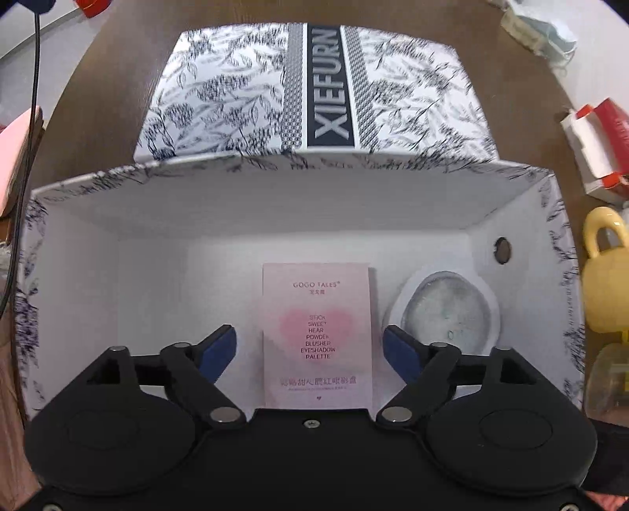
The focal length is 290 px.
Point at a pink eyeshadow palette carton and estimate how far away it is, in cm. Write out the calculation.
Position in the image: (316, 330)
Edge pixels: (263, 336), (372, 336)
Apparent size = 372 − 263 = 109 px
Actual size ≈ 6.8 cm
Depth = focal length × actual size / apparent size = 290 × 6.8 / 109 = 18.1 cm
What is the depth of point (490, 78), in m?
0.243
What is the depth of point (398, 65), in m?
0.184
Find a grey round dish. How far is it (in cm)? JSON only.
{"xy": [447, 311], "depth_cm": 16.4}
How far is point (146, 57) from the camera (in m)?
0.210
